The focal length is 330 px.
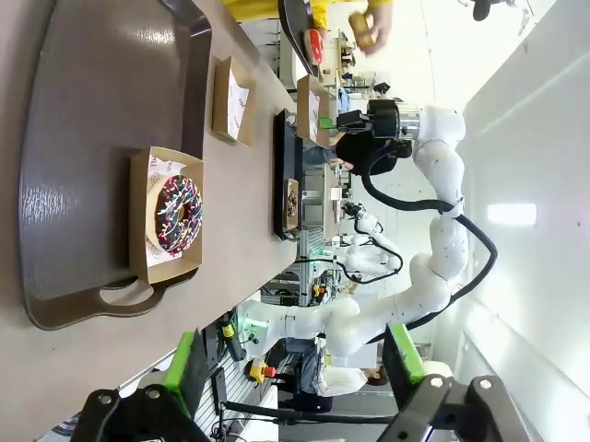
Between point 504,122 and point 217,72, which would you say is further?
point 504,122

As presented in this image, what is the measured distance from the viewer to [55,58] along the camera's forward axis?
209 millimetres

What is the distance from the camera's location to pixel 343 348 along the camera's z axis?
3.337ft

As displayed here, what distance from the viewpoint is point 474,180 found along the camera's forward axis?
3.89 meters

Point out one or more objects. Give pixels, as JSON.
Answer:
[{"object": "yellow-iced donut", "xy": [362, 29]}]

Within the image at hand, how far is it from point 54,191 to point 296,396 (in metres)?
3.24

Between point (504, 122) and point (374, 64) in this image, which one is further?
point (374, 64)

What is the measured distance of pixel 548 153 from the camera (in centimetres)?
209.4

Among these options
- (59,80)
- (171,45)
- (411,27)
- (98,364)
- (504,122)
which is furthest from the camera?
(411,27)

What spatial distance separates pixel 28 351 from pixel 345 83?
4969 millimetres

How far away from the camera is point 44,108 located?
210 mm

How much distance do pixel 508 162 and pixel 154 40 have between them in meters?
3.51

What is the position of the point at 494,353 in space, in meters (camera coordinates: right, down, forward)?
(2.085, 1.331, 2.865)

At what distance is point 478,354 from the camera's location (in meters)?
3.23

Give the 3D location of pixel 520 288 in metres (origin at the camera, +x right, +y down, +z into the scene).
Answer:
(2.093, 0.587, 2.563)

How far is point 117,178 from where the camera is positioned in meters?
0.31

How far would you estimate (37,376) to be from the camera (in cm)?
20.1

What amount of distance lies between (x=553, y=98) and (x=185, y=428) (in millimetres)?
2955
